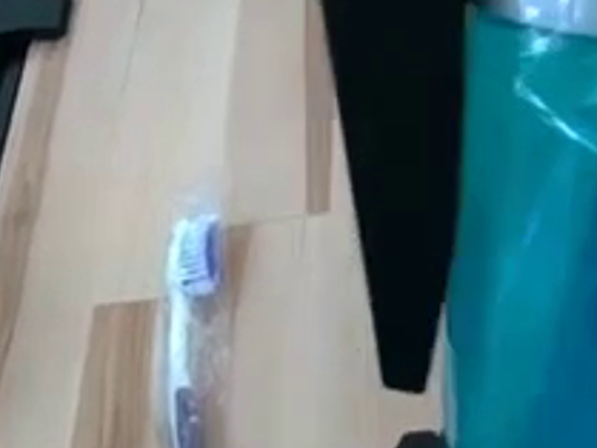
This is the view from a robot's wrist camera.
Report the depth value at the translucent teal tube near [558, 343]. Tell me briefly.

The camera is separated from the translucent teal tube near [558, 343] by 6.9 cm.

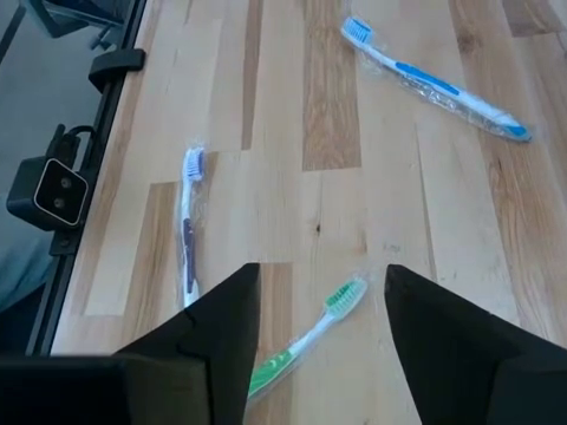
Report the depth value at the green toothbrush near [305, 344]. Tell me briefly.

The camera is separated from the green toothbrush near [305, 344] by 24.1 cm.

